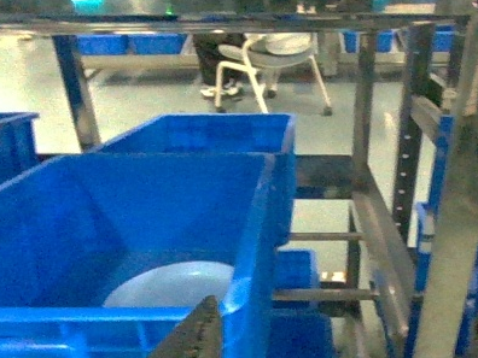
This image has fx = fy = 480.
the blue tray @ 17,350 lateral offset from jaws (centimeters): left 20
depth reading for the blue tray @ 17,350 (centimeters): 32
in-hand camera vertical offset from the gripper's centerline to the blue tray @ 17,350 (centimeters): down 17
